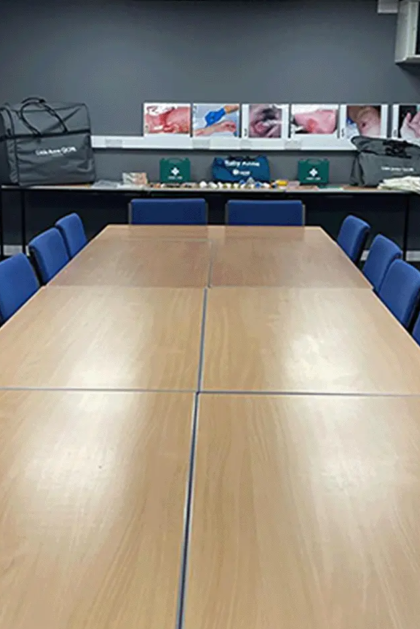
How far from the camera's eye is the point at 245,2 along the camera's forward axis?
690cm

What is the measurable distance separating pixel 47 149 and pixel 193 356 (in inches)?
199

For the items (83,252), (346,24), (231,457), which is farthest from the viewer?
(346,24)

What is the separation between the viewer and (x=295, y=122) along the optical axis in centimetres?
719

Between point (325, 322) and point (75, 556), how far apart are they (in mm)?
1596

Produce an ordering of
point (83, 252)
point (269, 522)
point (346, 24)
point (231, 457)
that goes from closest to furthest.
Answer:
point (269, 522) → point (231, 457) → point (83, 252) → point (346, 24)

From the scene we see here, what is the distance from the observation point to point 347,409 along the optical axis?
187 centimetres

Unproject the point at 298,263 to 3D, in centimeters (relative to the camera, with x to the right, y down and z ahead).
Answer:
(46, -27, 372)

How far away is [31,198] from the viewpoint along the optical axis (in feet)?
24.0

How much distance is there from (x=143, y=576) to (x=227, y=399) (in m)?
0.78

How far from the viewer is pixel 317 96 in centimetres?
714

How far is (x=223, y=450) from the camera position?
165cm

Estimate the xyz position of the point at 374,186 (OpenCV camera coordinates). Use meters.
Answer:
(1.61, -1.26, 6.94)

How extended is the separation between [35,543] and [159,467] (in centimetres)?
34

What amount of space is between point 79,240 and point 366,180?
133 inches

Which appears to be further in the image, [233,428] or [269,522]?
[233,428]

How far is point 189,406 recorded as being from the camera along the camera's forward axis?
74.4 inches

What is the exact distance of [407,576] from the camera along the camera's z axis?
1217 millimetres

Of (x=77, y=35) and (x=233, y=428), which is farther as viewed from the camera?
(x=77, y=35)

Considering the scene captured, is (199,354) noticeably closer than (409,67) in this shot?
Yes

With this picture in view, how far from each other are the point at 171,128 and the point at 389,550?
641 centimetres

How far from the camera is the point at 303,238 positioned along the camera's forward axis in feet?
14.6

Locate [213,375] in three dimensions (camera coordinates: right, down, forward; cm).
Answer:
(1, 18, 211)
